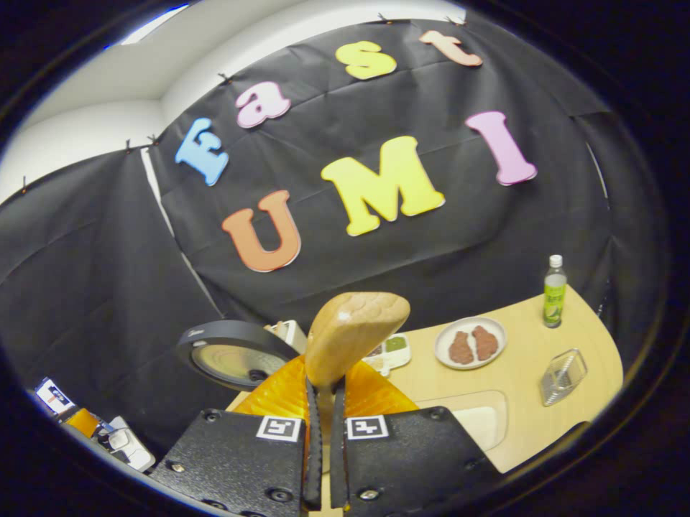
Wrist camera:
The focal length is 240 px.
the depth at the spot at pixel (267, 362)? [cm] approximately 34.1 centimeters
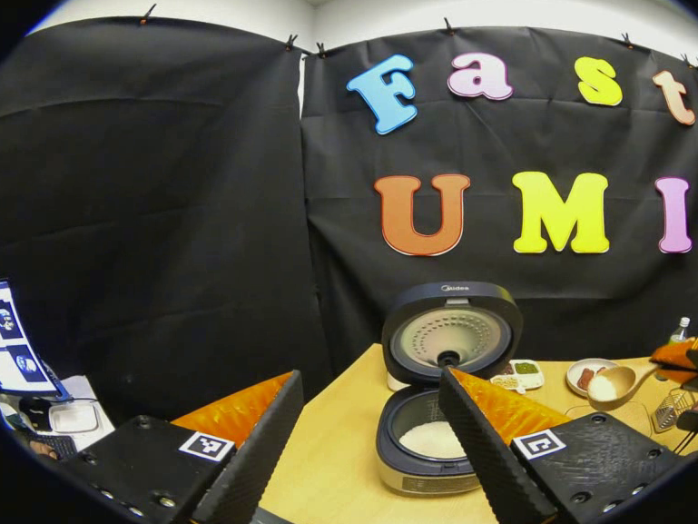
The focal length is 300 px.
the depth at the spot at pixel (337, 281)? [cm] approximately 107.6 centimeters
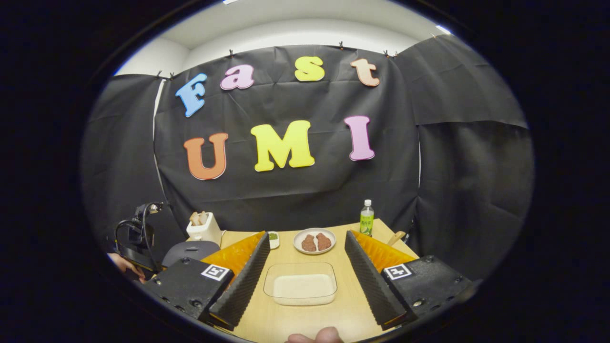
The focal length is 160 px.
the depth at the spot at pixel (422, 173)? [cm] approximately 86.3 centimeters
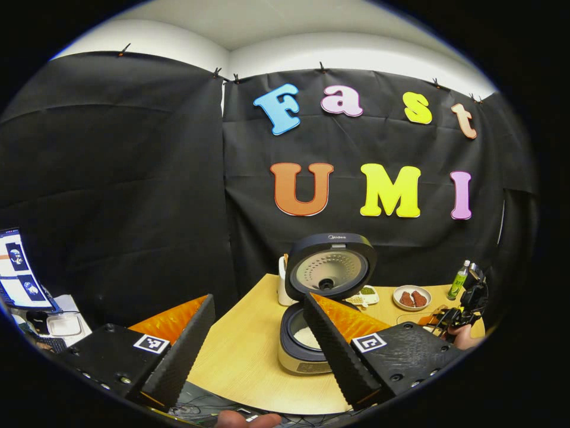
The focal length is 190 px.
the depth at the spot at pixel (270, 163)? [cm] approximately 94.4 centimeters
